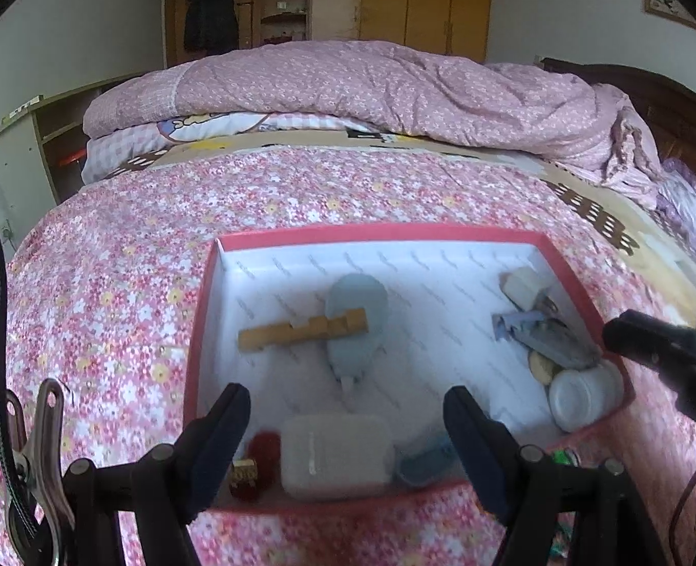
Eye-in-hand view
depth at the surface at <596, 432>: 156 millimetres
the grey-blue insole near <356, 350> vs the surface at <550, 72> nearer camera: the grey-blue insole near <356, 350>
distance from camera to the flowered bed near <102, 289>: 199 millimetres
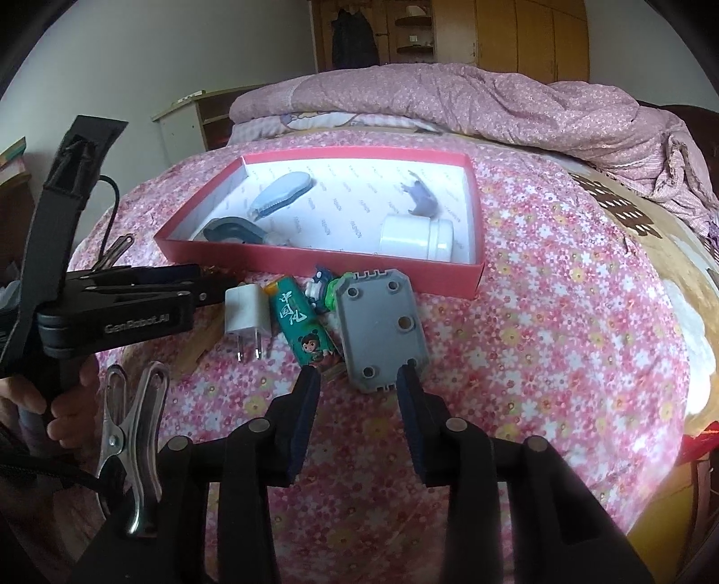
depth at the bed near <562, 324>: 150 millimetres
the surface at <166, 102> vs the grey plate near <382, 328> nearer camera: the grey plate near <382, 328>
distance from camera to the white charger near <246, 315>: 152 millimetres
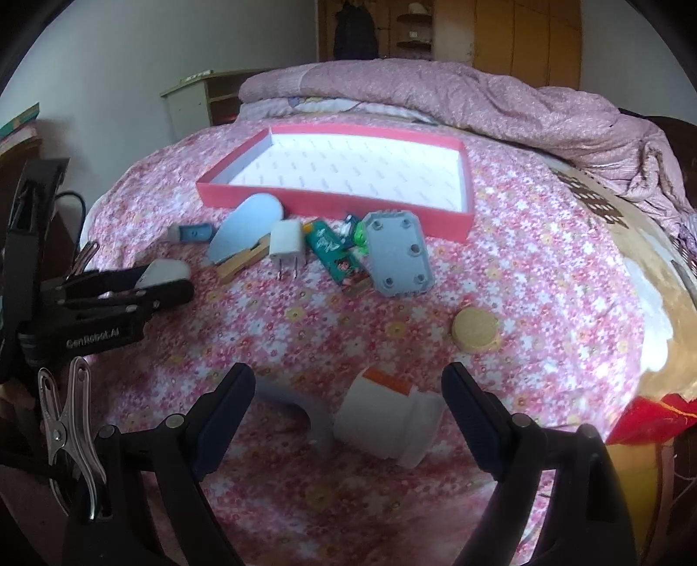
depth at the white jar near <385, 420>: 105 millimetres
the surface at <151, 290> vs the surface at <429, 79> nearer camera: the surface at <151, 290>
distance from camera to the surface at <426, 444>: 98 millimetres
